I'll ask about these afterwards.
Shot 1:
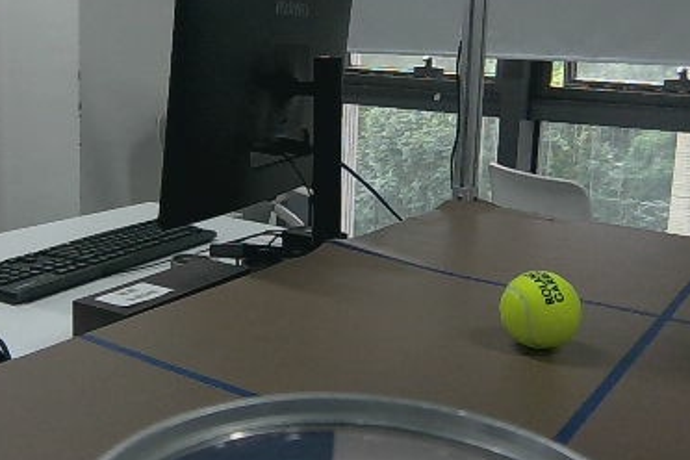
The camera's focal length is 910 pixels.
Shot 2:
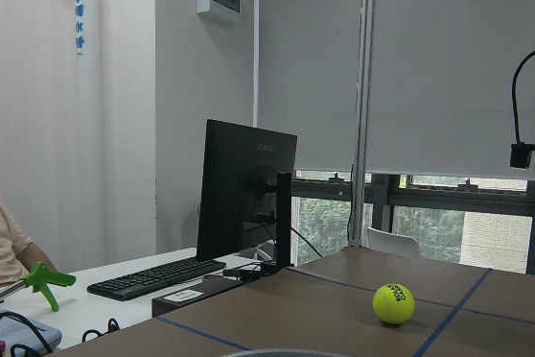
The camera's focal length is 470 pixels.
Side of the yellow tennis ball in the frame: right.
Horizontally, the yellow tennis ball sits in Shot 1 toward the right.
